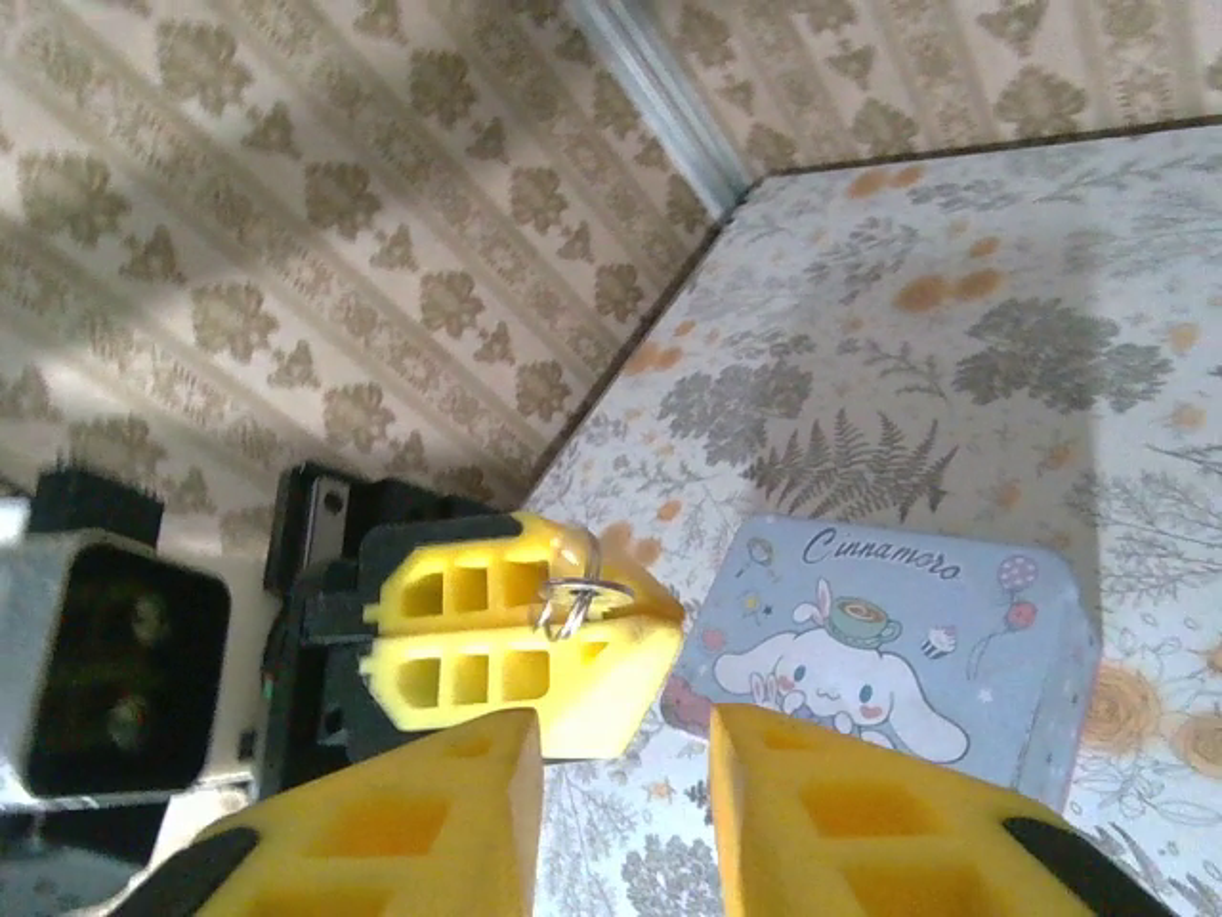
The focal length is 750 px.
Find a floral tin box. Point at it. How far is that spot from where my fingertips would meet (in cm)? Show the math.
Where the fingertips would meet: at (626, 742), depth ≈ 9.3 cm
Floral tin box: at (948, 650), depth ≈ 31.7 cm
Forward = object depth - fingertip depth = 31.7 - 9.3 = 22.4 cm
Right of the fingertips ≈ 14.1 cm
Down from the fingertips ≈ 4.7 cm
Straight-line distance = √(forward² + right² + down²) = √(22.4² + 14.1² + 4.7²) = 26.9 cm
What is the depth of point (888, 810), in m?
0.07
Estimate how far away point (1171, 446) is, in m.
0.38
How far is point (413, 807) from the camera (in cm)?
7.2
